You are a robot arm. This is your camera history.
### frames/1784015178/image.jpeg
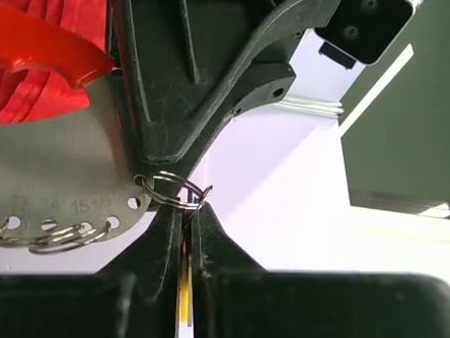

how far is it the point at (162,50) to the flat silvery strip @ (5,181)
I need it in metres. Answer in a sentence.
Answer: The distance is about 0.07 meters.
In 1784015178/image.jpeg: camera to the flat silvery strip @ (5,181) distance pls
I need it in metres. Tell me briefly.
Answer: Around 0.12 meters.
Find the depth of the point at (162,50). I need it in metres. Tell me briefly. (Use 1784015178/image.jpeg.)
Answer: Looks like 0.14 meters.
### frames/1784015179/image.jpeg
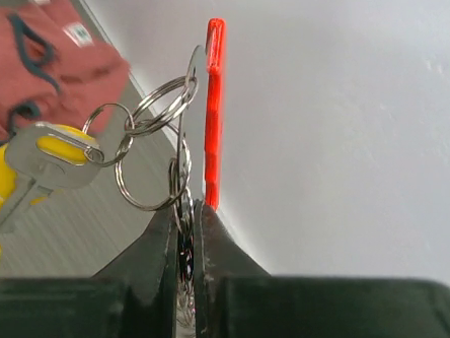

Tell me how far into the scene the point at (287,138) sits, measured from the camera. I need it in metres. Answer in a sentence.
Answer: The point at (287,138) sits about 0.70 meters away.
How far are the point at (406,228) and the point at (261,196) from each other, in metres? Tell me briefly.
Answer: Looks like 0.25 meters.
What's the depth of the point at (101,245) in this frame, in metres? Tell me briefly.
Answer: Somewhere near 0.62 meters.
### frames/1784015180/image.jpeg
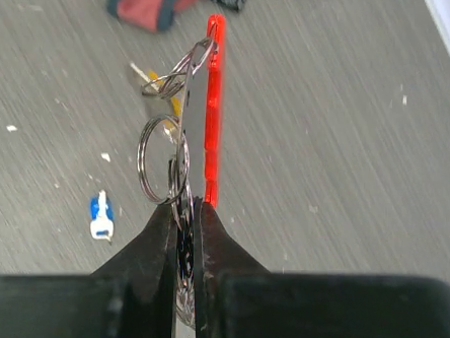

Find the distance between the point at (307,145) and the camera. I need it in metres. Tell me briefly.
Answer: Maybe 0.53 meters.
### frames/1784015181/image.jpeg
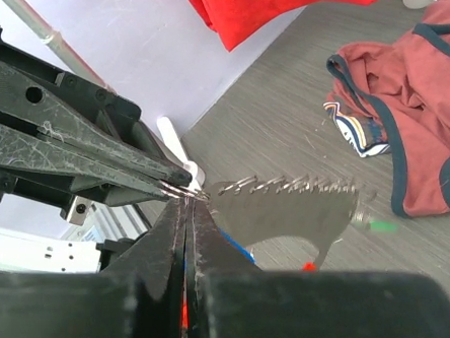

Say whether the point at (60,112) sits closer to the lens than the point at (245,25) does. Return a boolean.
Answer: true
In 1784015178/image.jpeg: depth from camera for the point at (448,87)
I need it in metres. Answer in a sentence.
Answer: It's roughly 1.94 meters from the lens.
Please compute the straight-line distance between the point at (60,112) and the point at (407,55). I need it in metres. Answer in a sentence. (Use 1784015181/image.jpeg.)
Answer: I get 0.52 meters.
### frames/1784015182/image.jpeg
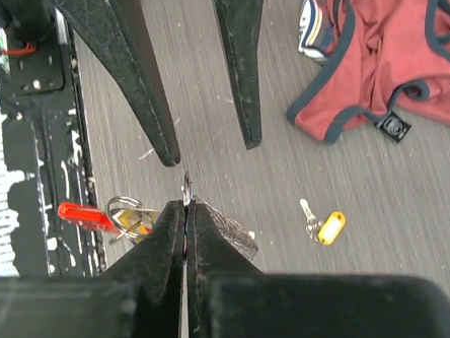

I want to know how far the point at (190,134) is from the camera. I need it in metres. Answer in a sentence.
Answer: I'd say 0.54 meters.
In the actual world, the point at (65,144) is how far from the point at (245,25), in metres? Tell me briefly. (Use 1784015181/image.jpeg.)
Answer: Around 0.52 meters, point to point.
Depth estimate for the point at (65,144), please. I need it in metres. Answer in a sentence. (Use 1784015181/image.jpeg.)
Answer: The depth is 0.17 meters.
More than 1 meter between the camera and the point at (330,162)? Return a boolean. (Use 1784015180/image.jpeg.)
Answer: false
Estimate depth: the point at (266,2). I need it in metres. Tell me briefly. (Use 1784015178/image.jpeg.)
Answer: Close to 0.17 meters.
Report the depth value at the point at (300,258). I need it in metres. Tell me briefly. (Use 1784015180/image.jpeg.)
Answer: Around 0.52 meters.
